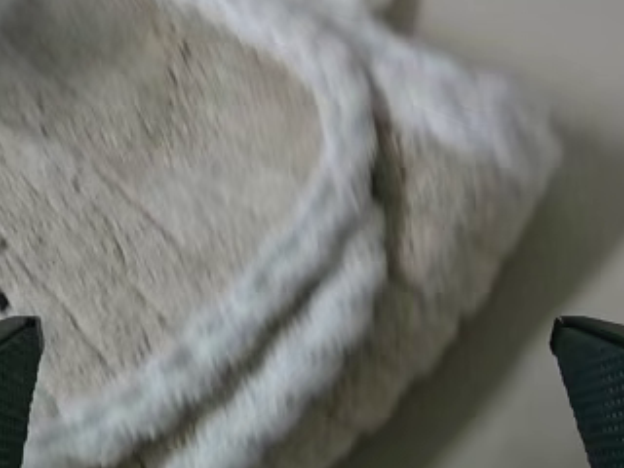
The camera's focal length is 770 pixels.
The depth of pixel <238, 47> is 16.7 cm.
As the crow flies, pixel <20, 443> to the towel seen at <168, 223> is 6.8 cm.
Comparing pixel <570, 381> with the towel seen at <168, 223>, the object at greater depth is the towel seen at <168, 223>.
When pixel <387, 188> and pixel <207, 127> are compared by distance to the camera, the closer is pixel <387, 188>.
The photo places pixel <20, 443> at a depth of 8.9 cm.
Pixel <207, 127> and pixel <408, 112> are 4.6 cm apart.
The real-world distance between pixel <387, 188> and pixel <238, 47> is approximately 5.7 cm.
Looking through the camera, pixel <195, 262> is about 14.2 cm away.
